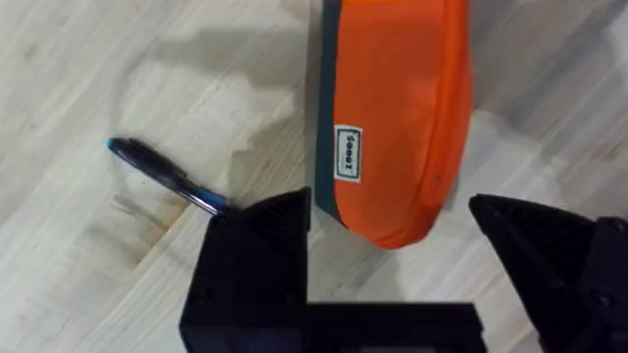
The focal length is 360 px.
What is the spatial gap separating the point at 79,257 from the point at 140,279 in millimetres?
47

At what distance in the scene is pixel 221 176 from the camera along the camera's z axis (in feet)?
0.895

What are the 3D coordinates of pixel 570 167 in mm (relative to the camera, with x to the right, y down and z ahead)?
(228, -11, 313)

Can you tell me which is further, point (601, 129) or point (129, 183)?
point (601, 129)

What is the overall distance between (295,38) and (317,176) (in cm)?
10.3

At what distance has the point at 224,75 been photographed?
25.9 centimetres

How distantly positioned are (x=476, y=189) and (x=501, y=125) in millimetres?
57

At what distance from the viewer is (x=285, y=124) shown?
27.1 centimetres

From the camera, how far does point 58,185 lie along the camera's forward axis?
10.14 inches

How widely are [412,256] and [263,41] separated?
212mm

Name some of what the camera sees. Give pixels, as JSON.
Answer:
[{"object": "bag", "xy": [398, 108]}, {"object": "white label", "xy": [349, 155]}]

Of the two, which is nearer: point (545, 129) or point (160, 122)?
point (160, 122)

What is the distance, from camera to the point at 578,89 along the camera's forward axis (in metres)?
0.300

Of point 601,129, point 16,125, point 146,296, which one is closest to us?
point 16,125

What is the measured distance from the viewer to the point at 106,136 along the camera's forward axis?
25.6cm

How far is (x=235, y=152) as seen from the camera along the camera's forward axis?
27.0 centimetres

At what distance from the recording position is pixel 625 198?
1.075ft

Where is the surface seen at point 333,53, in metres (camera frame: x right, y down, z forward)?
(0.015, -0.087, 0.246)
